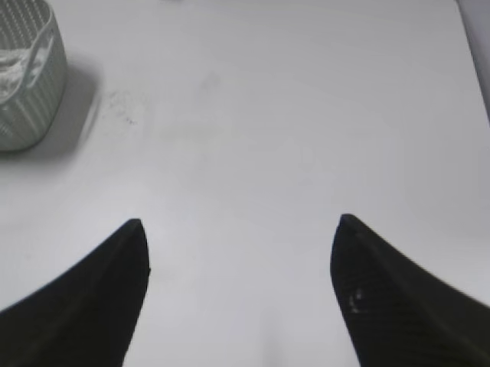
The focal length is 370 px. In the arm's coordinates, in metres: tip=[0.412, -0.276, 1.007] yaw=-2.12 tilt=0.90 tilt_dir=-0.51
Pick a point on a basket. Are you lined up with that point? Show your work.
Basket: pixel (23, 85)
Where the gripper would land if lowered vertically: (250, 317)
Offset right in the picture ≈ -0.187 m
Offset up in the picture ≈ 0.177 m
Picture right, in the arm's axes = (cos(yaw), sin(yaw)) = (cos(-2.12), sin(-2.12)) = (-0.522, -0.853)
Picture up, in the arm's axes = (-sin(yaw), cos(yaw)) = (0.853, -0.522)
Move = offset right · picture right + offset up · picture up = -0.187 · (-0.522, -0.853) + 0.177 · (0.853, -0.522) = (0.249, 0.067) m
Target = tip + move = (0.412, -0.276) + (0.249, 0.067) = (0.661, -0.209) m
Distance to move = √(0.249² + 0.067²) = 0.258 m
Lined up (within 0.02 m)? 0.258 ≥ 0.02, so no
